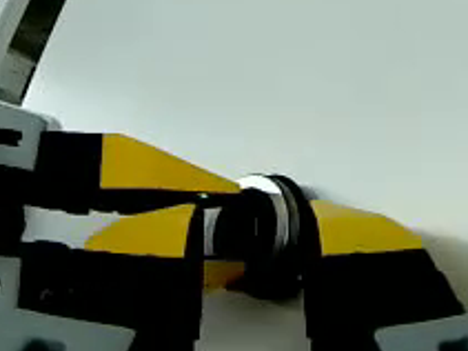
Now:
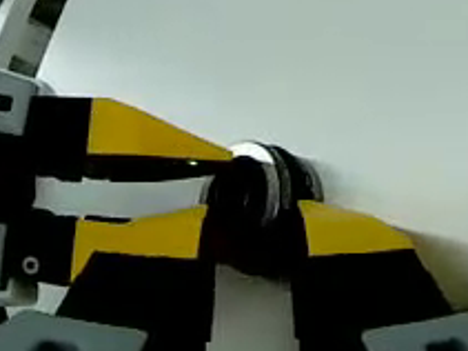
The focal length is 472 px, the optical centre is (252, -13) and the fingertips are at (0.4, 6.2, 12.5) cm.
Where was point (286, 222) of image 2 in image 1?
[296, 247]
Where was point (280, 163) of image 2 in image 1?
[287, 193]
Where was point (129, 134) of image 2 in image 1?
[142, 169]
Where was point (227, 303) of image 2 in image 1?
[237, 325]
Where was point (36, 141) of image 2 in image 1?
[47, 175]
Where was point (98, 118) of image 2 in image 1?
[110, 153]
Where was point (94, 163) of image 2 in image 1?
[105, 197]
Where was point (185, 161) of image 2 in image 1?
[196, 194]
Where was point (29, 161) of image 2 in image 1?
[41, 195]
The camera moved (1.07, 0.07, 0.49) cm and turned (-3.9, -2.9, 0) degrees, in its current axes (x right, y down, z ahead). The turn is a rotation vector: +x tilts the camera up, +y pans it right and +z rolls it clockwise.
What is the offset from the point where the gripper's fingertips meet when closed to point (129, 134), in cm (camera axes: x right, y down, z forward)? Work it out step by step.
Same point in image 1: (142, 169)
Lens distortion: large, but it has little effect on this depth
Corrected for the turn = (142, 169) rotated by (3.9, 2.9, 0) degrees = (169, 131)
Parallax in x = 169 - 129 = 40 px
Pixels from centre = 169 - 252 = -83 px
Depth = (focal length * move right - pixels from centre * move ahead) / parallax = (472 * 1.07 - (-83) * 0.49) / 40 = (505.04 - (-40.67)) / 40 = 545.71 / 40 = 13.6 cm
Right of the camera: about -3.8 cm
Down from the camera: about 4.5 cm
From the fingertips = (right, down, depth) - fingertips = (-3.8, 4.5, 13.6) - (0.4, 6.2, 12.5) = (-4.2, -1.7, 1.1) cm
Between the fingers? maybe
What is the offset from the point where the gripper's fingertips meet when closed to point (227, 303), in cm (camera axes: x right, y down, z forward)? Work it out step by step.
Same point in image 1: (237, 325)
Lens distortion: large, but it has little effect on this depth
Corrected for the turn = (237, 325) rotated by (3.9, 2.9, 0) degrees = (261, 278)
Parallax in x = 261 - 227 = 34 px
Pixels from centre = 261 - 252 = 9 px
Depth = (focal length * move right - pixels from centre * move ahead) / parallax = (472 * 1.07 - 9 * 0.49) / 34 = (505.04 - 4.41) / 34 = 500.63 / 34 = 14.7 cm
Right of the camera: about -1.0 cm
Down from the camera: about 11.7 cm
From the fingertips = (right, down, depth) - fingertips = (-1.0, 11.7, 14.7) - (0.4, 6.2, 12.5) = (-1.4, 5.5, 2.2) cm
Between the fingers? no
